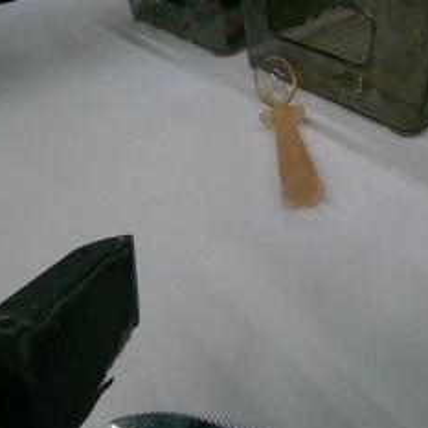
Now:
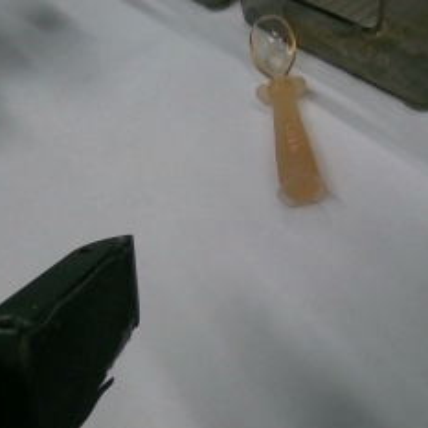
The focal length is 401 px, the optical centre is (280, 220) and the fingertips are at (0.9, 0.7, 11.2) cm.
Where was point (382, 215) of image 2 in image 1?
[376, 217]
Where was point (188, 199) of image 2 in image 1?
[194, 201]
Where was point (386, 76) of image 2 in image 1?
[375, 107]
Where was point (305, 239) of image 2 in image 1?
[305, 235]
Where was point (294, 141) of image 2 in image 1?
[296, 150]
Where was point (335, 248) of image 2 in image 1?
[332, 242]
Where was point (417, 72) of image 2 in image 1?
[402, 102]
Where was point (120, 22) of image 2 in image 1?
[134, 62]
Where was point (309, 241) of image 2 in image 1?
[308, 236]
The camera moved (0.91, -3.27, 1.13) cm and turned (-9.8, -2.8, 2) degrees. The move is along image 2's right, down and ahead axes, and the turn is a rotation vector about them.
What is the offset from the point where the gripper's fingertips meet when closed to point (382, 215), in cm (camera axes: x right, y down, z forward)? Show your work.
Match in image 1: (376, 217)
Lens distortion: small
Without the rotation = (376, 217) rotated by (9.8, 2.8, -2) degrees = (397, 143)
Shift in y = 143 - 215 = -72 px
Pixels from centre = 143 - 220 = -77 px
Depth = (focal length * move down - pixels from centre * move ahead) / shift = (401 * (-3.27) - (-77) * 1.13) / (-72) = (-1311.27 - (-87.01)) / (-72) = -1224.26 / (-72) = 17.0 cm
Right of the camera = (x - centre x) * depth / focal length = (382 - 280) * 17.0 / 401 = 4.3 cm
Down from the camera = (y - centre y) * depth / focal length = (215 - 220) * 17.0 / 401 = -0.2 cm
From the fingertips = (right, down, depth) - fingertips = (4.3, -0.2, 17.0) - (0.9, 0.7, 11.2) = (3.4, -0.9, 5.8) cm
If I closed now, would that point be between the fingertips? no
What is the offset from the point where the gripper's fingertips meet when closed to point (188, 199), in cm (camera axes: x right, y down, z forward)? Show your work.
Match in image 1: (194, 201)
Lens distortion: small
Without the rotation = (194, 201) rotated by (9.8, 2.8, -2) degrees = (211, 134)
Shift in y = 134 - 199 = -65 px
Pixels from centre = 134 - 220 = -86 px
Depth = (focal length * move down - pixels from centre * move ahead) / shift = (401 * (-3.27) - (-86) * 1.13) / (-65) = (-1311.27 - (-97.18)) / (-65) = -1214.09 / (-65) = 18.7 cm
Right of the camera = (x - centre x) * depth / focal length = (188 - 280) * 18.7 / 401 = -4.3 cm
Down from the camera = (y - centre y) * depth / focal length = (199 - 220) * 18.7 / 401 = -1.0 cm
From the fingertips = (right, down, depth) - fingertips = (-4.3, -1.0, 18.7) - (0.9, 0.7, 11.2) = (-5.2, -1.7, 7.5) cm
If I closed now, would that point be between the fingertips? no
